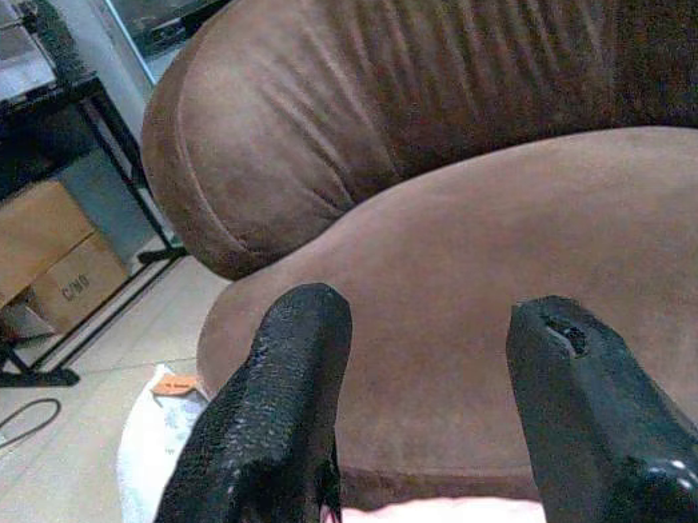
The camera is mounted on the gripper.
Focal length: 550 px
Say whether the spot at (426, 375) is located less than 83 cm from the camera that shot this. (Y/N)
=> Y.
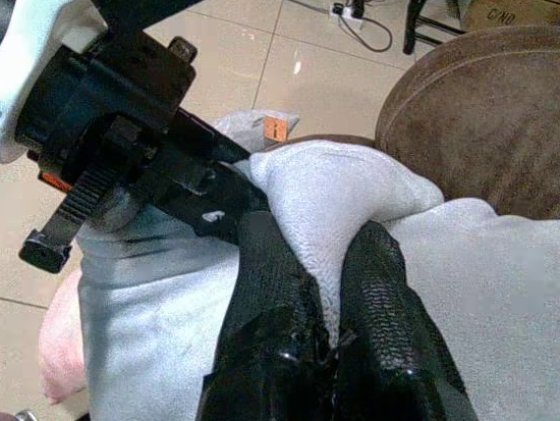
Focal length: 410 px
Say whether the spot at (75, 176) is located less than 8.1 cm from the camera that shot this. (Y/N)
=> N.
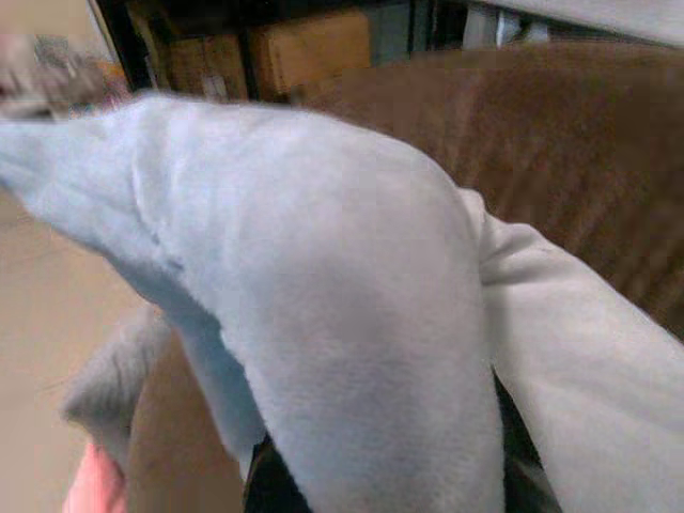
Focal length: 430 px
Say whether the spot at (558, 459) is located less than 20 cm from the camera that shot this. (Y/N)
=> Y.
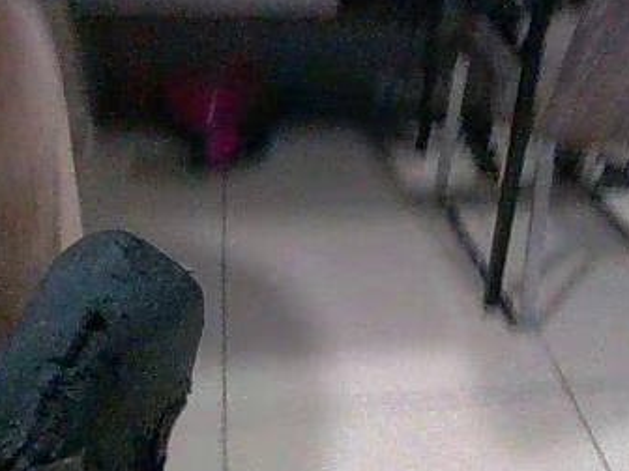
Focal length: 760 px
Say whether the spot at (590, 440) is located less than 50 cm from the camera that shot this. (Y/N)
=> N.
